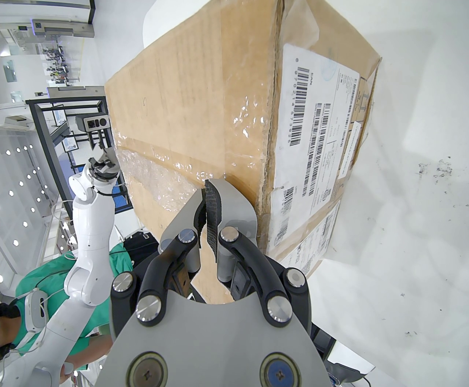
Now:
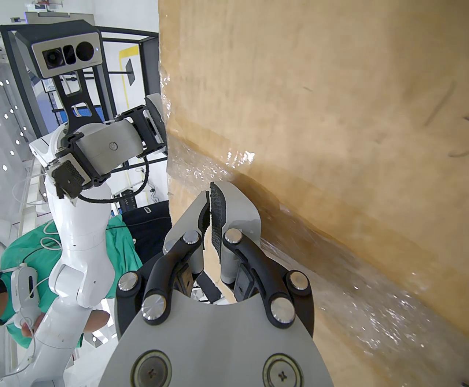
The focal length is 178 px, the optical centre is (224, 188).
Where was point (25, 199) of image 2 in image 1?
[42, 253]
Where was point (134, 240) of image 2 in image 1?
[132, 262]
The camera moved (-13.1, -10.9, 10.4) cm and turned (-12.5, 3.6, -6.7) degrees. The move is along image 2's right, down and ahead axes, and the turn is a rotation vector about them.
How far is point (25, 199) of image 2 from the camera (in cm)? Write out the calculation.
Same point in image 1: (42, 253)
Lens distortion: too large to triangulate
Depth: about 413.0 cm
